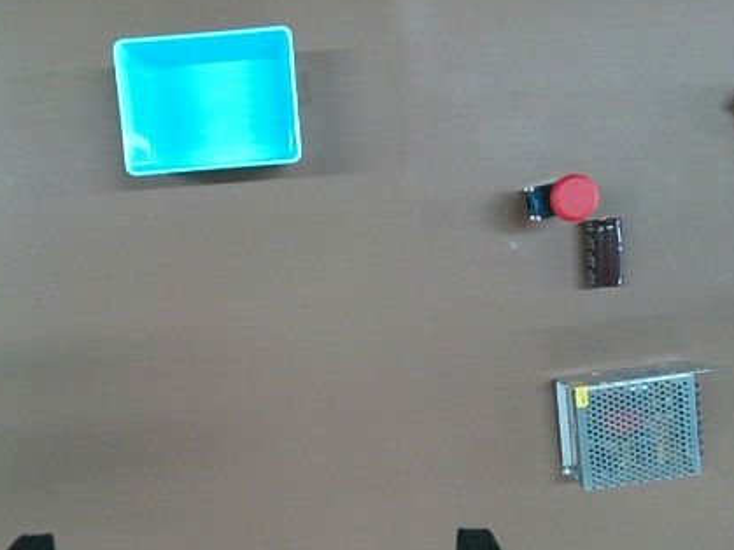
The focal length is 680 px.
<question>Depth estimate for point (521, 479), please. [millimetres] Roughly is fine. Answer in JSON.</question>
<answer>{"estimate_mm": 669}</answer>
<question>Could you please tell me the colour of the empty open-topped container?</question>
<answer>Bright cyan blue</answer>
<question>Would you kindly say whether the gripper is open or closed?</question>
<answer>The gripper is open, with its two fingertips well apart at the bottom edge.</answer>
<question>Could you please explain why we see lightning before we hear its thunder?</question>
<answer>Light travels through air much faster than sound does.</answer>
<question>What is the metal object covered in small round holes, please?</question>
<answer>A power supply unit</answer>
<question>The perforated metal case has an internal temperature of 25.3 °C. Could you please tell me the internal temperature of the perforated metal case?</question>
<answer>25.3 °C</answer>
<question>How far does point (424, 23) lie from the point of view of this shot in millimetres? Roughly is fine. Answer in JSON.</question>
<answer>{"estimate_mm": 618}</answer>
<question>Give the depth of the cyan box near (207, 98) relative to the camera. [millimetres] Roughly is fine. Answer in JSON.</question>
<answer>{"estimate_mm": 606}</answer>
